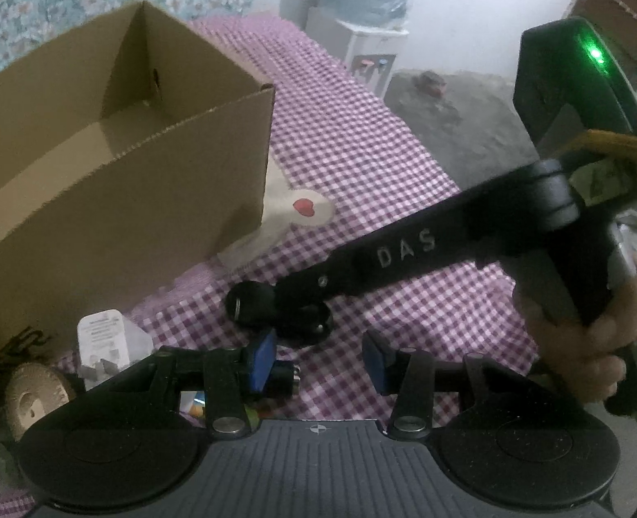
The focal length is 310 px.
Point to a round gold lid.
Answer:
(32, 399)

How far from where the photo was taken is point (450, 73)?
140.1 cm

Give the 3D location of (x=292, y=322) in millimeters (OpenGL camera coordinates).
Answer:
(-13, -32, -152)

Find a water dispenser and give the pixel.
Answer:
[359, 48]

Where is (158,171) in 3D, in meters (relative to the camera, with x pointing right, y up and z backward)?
(-0.059, 0.033, -0.101)

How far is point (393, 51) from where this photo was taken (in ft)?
2.71

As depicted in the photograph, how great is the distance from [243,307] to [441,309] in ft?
0.43

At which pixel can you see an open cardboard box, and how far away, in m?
[114, 166], 0.083 m

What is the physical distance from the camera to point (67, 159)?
19.7 cm

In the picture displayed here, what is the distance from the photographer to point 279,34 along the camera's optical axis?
0.34 meters

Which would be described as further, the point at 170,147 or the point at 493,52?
the point at 493,52

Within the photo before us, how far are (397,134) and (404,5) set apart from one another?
30.09 inches

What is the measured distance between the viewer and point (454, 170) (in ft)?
3.32

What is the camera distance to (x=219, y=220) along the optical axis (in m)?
0.16

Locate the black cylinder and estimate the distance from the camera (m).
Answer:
[253,305], 0.161 m

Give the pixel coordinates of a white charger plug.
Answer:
(102, 342)

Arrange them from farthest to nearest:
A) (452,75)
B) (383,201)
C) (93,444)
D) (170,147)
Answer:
(452,75) → (383,201) → (170,147) → (93,444)

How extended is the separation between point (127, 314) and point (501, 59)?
7.553ft

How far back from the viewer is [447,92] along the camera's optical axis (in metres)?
1.30

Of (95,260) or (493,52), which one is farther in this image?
(493,52)

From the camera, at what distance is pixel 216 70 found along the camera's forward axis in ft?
0.43

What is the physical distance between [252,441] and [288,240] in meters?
0.16
